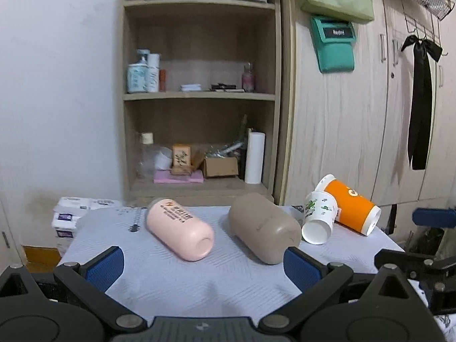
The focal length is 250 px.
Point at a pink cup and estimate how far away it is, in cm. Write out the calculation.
Position in the image: (179, 228)
Opposite edges: (167, 246), (190, 212)
Apparent span = √((190 - 167)² + (246 - 212)²) = 41 px
True span ≈ 6.1 cm
Depth = focal length · true span / apparent span = 250 · 6.1 / 41 = 37.2 cm
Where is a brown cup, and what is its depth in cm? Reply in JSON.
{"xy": [262, 230], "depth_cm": 32.5}
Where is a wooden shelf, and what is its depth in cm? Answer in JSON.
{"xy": [198, 95], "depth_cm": 70.7}
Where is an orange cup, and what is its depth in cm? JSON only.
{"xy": [352, 206], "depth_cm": 41.3}
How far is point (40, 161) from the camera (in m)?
1.089
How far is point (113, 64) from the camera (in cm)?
95.6
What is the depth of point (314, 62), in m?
0.613
